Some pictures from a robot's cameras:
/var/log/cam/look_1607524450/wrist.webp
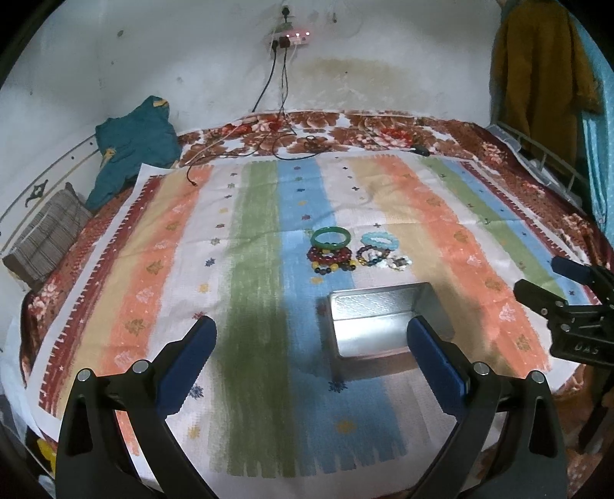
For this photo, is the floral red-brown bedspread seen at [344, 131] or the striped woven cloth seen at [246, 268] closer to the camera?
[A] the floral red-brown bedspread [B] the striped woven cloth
B
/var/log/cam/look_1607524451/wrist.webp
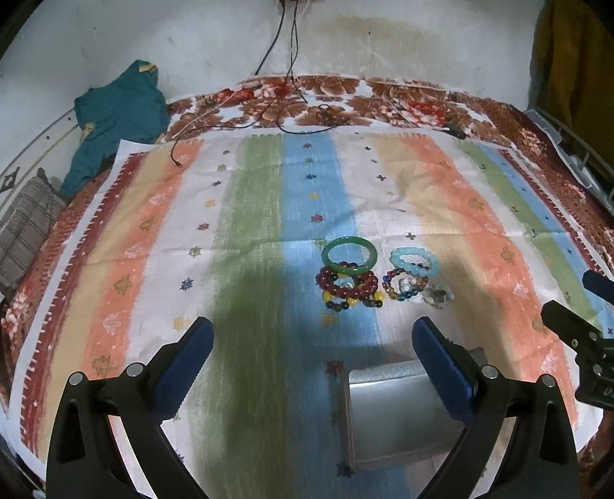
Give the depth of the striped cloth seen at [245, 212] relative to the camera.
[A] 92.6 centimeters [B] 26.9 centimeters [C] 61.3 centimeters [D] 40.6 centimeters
D
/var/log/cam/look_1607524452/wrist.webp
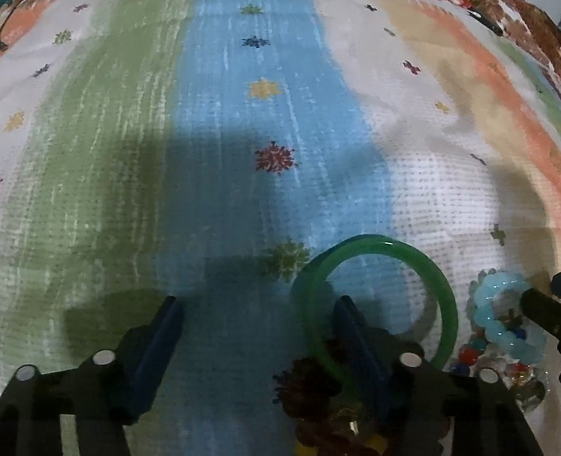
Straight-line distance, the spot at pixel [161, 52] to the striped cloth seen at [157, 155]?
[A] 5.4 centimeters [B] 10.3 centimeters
B
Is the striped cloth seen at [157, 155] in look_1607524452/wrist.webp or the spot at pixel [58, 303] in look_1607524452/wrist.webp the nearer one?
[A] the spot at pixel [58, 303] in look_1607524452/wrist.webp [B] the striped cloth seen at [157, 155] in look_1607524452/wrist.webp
A
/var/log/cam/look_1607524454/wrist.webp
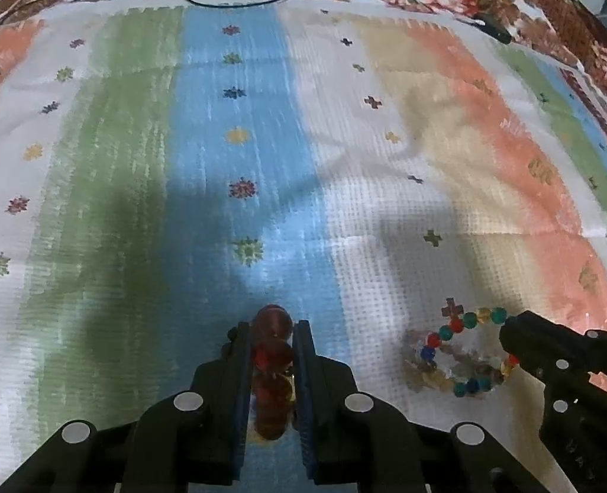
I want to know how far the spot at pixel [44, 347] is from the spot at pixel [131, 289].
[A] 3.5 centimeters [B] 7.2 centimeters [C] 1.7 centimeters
B
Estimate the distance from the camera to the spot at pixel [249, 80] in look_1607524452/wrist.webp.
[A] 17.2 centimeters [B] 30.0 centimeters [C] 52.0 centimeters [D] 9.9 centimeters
A
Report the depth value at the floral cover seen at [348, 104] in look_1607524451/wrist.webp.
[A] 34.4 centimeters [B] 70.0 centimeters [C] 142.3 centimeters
B
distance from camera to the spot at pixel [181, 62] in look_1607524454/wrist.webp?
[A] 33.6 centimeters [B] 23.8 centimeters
A
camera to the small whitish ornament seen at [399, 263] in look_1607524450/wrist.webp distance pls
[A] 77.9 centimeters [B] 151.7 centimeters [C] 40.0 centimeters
C
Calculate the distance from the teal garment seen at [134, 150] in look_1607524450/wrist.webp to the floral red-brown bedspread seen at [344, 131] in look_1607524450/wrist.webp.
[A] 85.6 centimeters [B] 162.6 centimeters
A
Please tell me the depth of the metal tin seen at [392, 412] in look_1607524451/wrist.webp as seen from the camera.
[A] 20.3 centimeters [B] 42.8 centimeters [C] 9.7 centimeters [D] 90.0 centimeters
A
